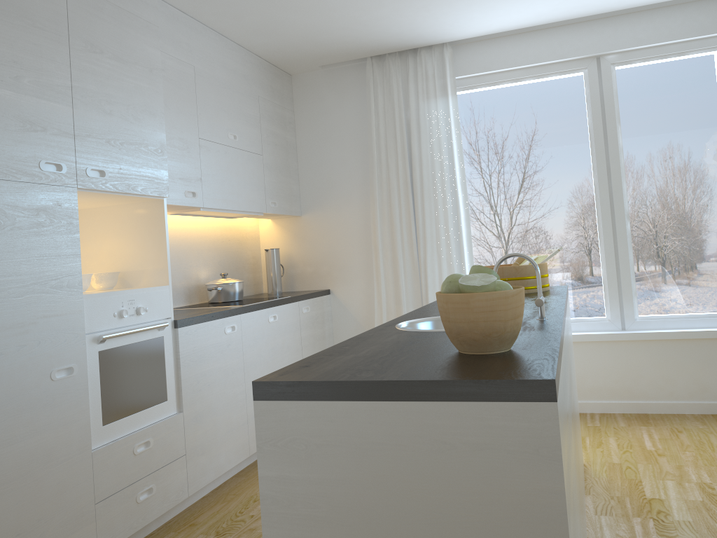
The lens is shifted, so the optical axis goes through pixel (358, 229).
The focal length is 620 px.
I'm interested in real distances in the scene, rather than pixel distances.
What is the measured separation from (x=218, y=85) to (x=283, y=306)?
1489 mm

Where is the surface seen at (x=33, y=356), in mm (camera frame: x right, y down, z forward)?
(-1160, 450, 2211)

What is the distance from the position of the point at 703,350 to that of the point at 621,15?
2305 mm

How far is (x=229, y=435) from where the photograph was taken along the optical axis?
132 inches

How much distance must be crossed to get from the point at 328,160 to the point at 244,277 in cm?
114

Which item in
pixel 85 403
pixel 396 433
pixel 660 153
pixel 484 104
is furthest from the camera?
pixel 484 104

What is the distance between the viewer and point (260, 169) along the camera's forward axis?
4394 mm

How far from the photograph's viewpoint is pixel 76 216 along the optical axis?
2462mm

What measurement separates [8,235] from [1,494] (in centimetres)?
86

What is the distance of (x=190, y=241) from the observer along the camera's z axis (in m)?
4.20

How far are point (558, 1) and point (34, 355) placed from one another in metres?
3.52

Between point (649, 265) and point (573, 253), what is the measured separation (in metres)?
0.49

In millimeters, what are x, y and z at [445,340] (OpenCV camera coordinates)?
(232, 294, 1646)

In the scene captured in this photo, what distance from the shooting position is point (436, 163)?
4.55 meters

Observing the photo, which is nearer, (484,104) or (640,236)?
(640,236)

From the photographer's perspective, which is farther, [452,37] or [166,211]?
[452,37]

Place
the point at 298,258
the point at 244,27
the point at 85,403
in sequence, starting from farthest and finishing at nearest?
the point at 298,258 → the point at 244,27 → the point at 85,403

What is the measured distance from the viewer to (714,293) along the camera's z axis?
4109 mm

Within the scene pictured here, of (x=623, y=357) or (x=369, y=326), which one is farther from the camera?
(x=369, y=326)

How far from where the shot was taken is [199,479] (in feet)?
10.1

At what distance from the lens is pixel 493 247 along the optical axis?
458 cm

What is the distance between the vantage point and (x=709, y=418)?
3.93 m

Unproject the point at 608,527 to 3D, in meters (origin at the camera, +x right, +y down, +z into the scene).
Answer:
(1.03, 1.23, 2.55)
